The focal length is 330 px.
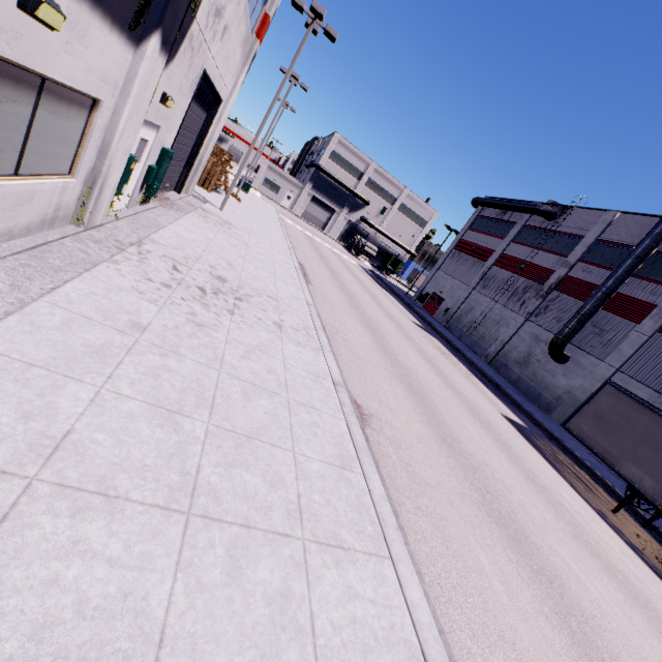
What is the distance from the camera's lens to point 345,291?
2062cm

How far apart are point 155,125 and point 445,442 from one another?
11.5 metres

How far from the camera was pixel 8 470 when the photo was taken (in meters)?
2.58

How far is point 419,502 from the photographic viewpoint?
5.86 meters

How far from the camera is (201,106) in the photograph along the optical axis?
13.0 m

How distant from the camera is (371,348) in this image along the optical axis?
12758mm

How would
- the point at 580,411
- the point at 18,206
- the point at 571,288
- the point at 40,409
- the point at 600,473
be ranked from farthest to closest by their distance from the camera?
the point at 571,288 → the point at 600,473 → the point at 580,411 → the point at 18,206 → the point at 40,409

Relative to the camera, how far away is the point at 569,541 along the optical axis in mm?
8039

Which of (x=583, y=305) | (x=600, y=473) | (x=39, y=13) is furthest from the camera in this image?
(x=583, y=305)

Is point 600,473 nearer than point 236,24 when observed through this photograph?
No

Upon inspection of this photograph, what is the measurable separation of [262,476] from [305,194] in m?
61.5

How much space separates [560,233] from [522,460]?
25.5 meters

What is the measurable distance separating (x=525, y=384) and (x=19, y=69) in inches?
1159

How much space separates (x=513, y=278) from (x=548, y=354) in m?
9.80

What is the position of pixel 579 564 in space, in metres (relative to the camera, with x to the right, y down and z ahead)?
(5.52, 5.17, 7.34)

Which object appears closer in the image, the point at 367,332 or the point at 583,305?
the point at 367,332

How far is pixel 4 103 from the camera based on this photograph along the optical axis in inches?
158

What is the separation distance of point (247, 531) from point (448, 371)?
15.7 meters

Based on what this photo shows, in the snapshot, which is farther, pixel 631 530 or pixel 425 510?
pixel 631 530

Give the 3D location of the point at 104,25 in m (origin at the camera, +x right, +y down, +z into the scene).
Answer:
(-3.29, -4.45, 4.82)

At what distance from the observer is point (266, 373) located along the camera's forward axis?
238 inches

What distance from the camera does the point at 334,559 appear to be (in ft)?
11.7

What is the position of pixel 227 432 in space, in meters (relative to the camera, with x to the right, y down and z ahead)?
(-1.33, 1.31, 4.25)
